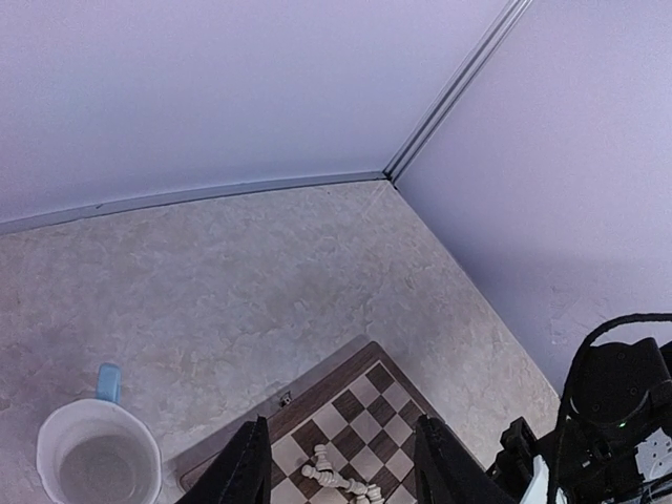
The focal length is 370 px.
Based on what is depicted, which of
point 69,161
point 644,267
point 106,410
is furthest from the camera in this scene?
point 644,267

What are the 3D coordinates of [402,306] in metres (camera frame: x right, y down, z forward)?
(0.101, 0.083, 0.567)

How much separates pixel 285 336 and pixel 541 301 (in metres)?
0.556

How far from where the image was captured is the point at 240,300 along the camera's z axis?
43.0 cm

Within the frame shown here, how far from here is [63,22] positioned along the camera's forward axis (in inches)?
8.89

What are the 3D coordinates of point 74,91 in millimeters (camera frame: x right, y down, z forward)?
(-271, -166, 290)

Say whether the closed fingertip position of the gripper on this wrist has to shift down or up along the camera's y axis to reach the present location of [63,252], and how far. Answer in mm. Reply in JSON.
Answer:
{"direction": "up", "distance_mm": 51}

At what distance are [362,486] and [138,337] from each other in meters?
0.269

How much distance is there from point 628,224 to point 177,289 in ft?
2.438

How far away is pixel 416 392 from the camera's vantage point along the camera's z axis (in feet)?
1.422

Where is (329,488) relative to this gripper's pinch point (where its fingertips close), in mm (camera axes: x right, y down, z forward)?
(-9, 174, 211)

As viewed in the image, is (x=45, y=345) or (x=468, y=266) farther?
(x=468, y=266)

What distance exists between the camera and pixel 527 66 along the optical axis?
60.7cm

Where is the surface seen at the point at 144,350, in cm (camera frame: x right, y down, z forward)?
(-19.5, 9.8, 33.2)

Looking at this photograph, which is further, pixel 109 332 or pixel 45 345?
pixel 109 332

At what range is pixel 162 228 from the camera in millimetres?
437

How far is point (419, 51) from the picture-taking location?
57.2 centimetres

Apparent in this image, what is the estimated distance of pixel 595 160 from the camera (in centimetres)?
56.2

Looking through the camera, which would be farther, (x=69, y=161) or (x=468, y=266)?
(x=468, y=266)

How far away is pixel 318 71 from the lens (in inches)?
19.33

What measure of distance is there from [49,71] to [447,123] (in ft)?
2.412

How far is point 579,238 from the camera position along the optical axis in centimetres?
61.7

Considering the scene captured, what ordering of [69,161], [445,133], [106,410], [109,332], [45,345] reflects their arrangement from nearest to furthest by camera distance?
1. [106,410]
2. [45,345]
3. [109,332]
4. [69,161]
5. [445,133]

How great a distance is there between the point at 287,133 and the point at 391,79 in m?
0.209

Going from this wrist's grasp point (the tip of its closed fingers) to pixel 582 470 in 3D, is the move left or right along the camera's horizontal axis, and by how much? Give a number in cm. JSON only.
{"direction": "right", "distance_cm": 19.3}

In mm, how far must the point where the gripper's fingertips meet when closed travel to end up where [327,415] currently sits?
291

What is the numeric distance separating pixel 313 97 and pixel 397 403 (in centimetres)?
44.3
